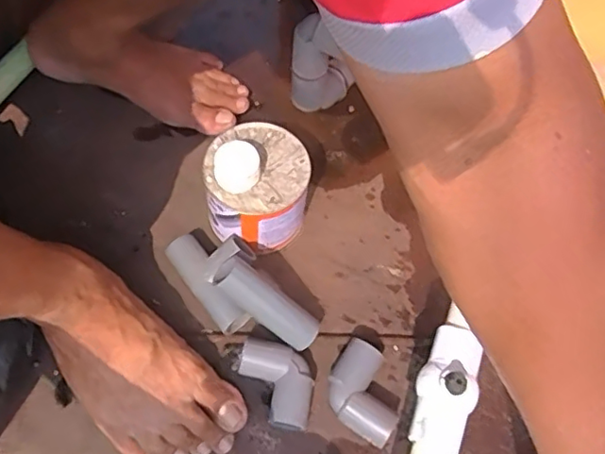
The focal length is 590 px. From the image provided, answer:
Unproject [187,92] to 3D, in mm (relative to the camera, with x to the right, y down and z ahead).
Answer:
(-129, -150, 641)

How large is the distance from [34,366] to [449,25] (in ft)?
1.589

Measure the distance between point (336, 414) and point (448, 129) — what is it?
347 millimetres

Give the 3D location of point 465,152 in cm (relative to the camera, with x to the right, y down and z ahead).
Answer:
(7.1, -3.3, 26.3)

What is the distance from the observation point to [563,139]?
0.249 metres

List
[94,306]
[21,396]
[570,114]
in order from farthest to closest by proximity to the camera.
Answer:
1. [21,396]
2. [94,306]
3. [570,114]

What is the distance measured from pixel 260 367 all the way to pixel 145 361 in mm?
100

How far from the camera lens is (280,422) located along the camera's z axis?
1.675 ft

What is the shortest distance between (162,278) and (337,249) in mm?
179

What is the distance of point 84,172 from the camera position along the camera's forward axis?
62.6cm

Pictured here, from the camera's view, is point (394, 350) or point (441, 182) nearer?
point (441, 182)

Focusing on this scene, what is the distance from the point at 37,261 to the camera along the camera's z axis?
414 millimetres

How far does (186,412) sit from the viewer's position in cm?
49.6

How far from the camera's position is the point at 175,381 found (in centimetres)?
49.6

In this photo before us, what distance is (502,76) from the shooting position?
22.7 centimetres

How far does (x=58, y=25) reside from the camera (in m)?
0.590

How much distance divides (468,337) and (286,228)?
198 millimetres

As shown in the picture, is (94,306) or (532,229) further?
(94,306)

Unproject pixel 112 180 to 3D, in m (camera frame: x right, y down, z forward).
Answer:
(-0.207, -0.050, 0.625)

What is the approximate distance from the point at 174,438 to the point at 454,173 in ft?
1.133

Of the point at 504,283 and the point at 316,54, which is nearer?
the point at 504,283

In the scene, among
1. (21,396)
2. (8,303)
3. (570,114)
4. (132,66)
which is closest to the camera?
(570,114)

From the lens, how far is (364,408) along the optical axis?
0.517 metres
